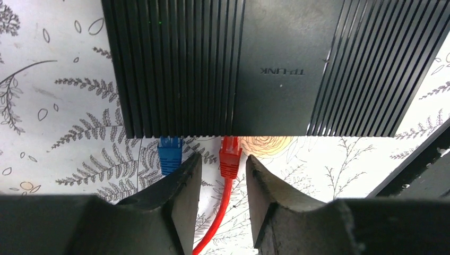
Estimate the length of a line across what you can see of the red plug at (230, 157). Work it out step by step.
Actual size: about 1.3 cm
Edge pixels: (219, 155), (239, 159)
Size in pixels = sqrt((239 - 219)^2 + (159 - 155)^2) = 20 px
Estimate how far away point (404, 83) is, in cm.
10.4
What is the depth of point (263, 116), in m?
0.108
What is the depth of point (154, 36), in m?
0.085
